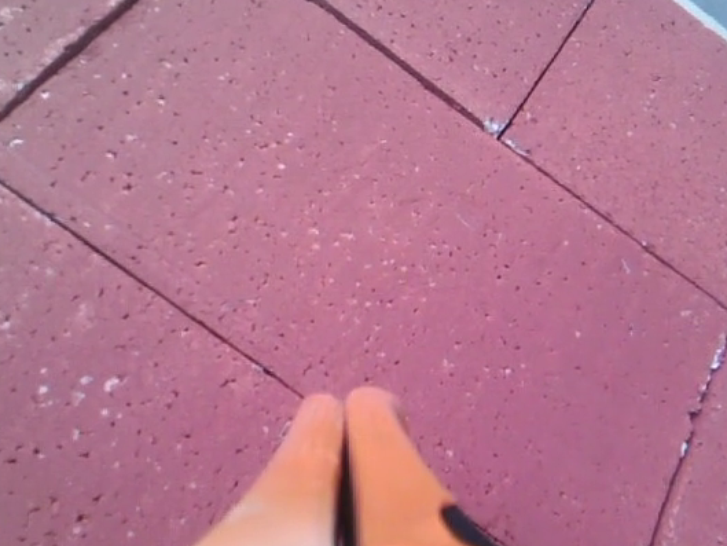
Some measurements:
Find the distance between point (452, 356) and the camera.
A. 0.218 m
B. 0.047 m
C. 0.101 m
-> A.
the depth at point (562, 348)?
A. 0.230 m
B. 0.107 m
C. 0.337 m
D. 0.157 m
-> A.
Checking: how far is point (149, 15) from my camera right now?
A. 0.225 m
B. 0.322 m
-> A.
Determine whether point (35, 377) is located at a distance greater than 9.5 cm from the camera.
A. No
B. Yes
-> B.
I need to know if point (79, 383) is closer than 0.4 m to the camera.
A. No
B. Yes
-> B.
